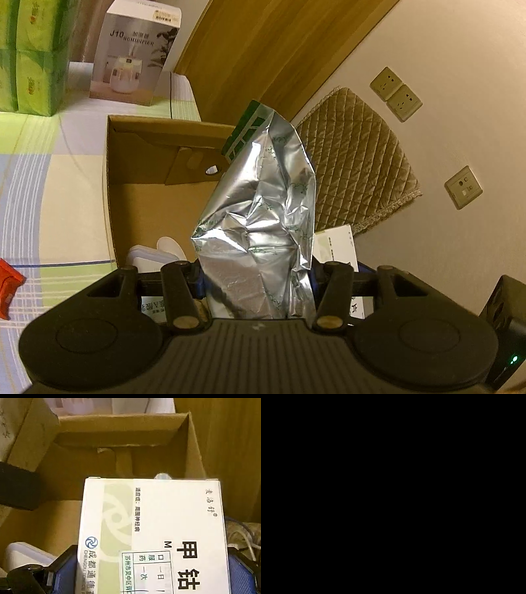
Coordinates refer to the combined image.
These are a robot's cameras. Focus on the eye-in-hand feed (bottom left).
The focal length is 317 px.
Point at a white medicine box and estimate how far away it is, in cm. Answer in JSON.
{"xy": [158, 544], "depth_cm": 12.9}
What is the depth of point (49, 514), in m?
0.403
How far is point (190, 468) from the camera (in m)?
0.348
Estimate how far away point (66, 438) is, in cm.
36.0
